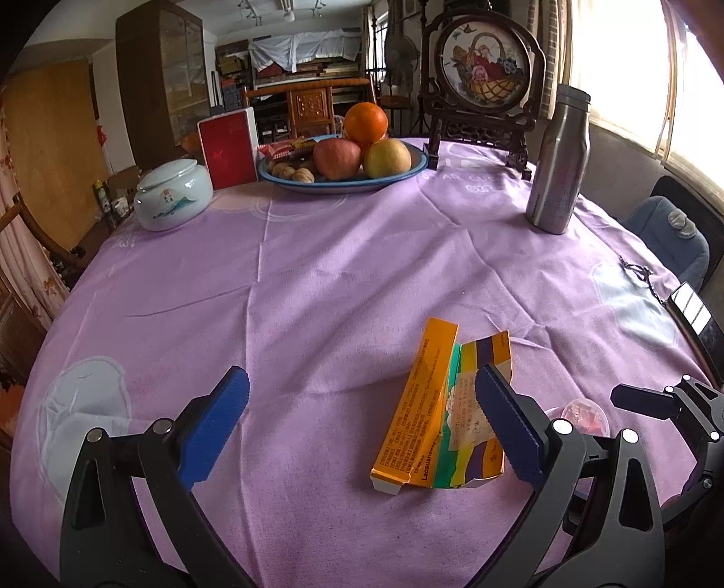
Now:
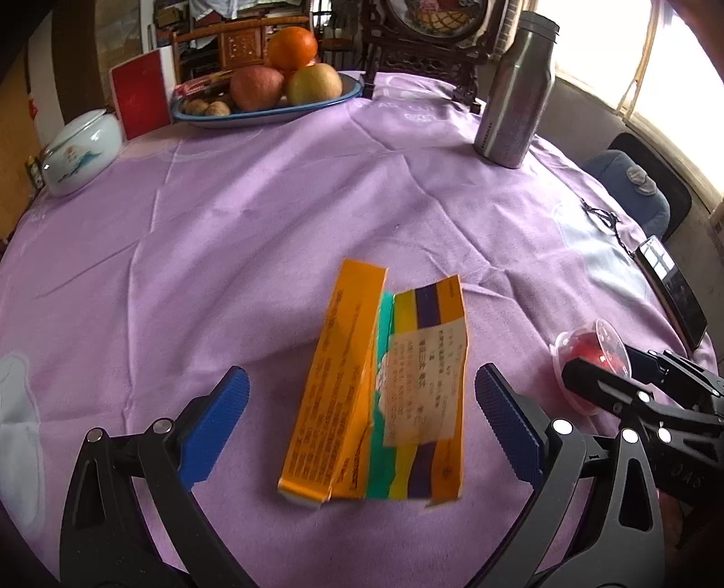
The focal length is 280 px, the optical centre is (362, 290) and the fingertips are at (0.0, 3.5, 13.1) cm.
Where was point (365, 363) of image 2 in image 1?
[442, 388]
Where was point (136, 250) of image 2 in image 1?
[250, 295]
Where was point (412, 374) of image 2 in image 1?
[471, 400]
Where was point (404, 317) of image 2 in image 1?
[468, 360]
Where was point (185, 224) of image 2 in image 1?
[293, 279]
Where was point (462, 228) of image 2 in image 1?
[513, 293]
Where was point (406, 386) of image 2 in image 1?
[467, 409]
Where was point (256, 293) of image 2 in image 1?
[359, 339]
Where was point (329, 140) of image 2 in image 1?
[405, 215]
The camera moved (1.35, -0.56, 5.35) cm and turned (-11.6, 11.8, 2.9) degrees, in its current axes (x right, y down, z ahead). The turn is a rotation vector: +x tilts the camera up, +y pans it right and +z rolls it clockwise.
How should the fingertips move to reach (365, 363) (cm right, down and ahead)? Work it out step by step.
In image 1: (442, 388)
Lens distortion: too large to triangulate
Depth by eye ~ 10.4 cm
Right of the camera = (x - centre x) * depth / focal length = (365 - 362) * 10.4 / 280 = 0.1 cm
Down from the camera = (y - centre y) * depth / focal length = (363 - 290) * 10.4 / 280 = 2.7 cm
From the fingertips = (right, down, depth) - fingertips = (0.1, 2.7, 10.4) - (0.0, 3.5, 13.1) = (0.1, -0.8, -2.7) cm
Between the fingers? maybe
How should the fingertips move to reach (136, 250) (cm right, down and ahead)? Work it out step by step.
In image 1: (250, 295)
Lens distortion: too large to triangulate
Depth by eye ~ 15.0 cm
Right of the camera ~ -16.2 cm
Down from the camera ~ -2.8 cm
From the fingertips = (right, down, depth) - fingertips = (-16.2, -2.8, 15.0) - (0.0, 3.5, 13.1) = (-16.2, -6.3, 1.9) cm
Between the fingers? no
